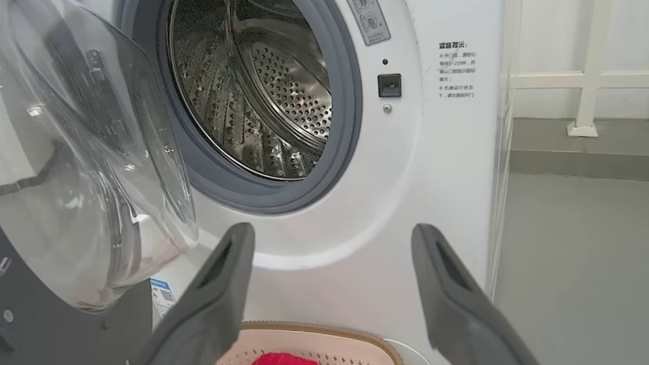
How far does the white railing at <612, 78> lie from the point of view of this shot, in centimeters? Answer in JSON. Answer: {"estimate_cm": 98.6}
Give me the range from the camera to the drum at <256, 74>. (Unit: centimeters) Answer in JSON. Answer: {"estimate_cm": 79.5}
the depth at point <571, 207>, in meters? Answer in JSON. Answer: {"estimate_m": 0.934}
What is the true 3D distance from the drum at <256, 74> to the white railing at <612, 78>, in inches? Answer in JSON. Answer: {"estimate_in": 35.1}
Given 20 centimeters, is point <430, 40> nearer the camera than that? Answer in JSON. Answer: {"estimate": false}
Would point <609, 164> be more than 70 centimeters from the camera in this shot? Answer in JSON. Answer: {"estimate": true}
